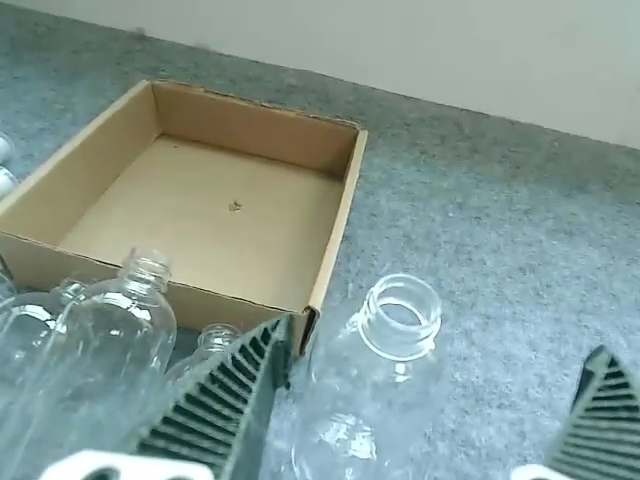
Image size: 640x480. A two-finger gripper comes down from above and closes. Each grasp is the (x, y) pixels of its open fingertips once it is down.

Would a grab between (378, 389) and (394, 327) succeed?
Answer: Yes

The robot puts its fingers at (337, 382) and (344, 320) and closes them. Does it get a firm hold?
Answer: No

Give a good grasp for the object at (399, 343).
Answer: [[410, 420], [418, 306]]

